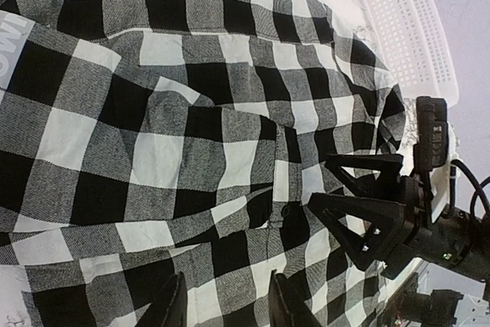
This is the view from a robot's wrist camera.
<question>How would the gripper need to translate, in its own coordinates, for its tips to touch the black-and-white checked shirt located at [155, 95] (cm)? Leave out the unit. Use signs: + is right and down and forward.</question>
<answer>-5.5, -2.9, +14.4</answer>
